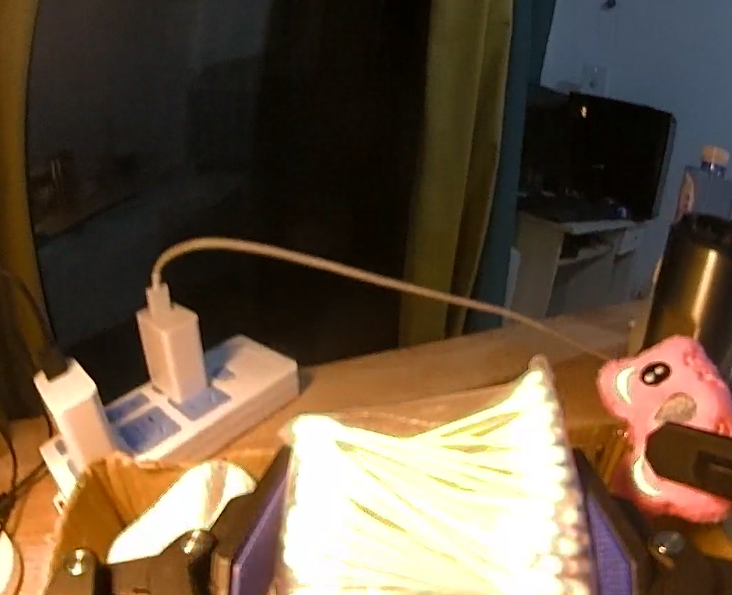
(1) Between the cardboard box located at column 103, row 491 and the plush located at column 697, row 376, what's the distance? Reply in plain English.
Solution: Roughly 246 millimetres in a straight line.
(2) How far away from the viewer does the plush located at column 697, row 376 sit? Reply in plain English.
Solution: I'd say 118 millimetres.
(3) Is distance camera to the surface at column 421, row 219 smaller than 1000 millimetres?
Solution: Yes.
(4) What distance is the surface at column 720, row 105 from the camera at? Reply in plain English.
Solution: About 1258 millimetres from the camera.
(5) I'd like to know which is nearer the camera: the surface at column 159, row 408 or the cardboard box located at column 103, row 491. Reply in plain English.
Solution: That would be the cardboard box located at column 103, row 491.
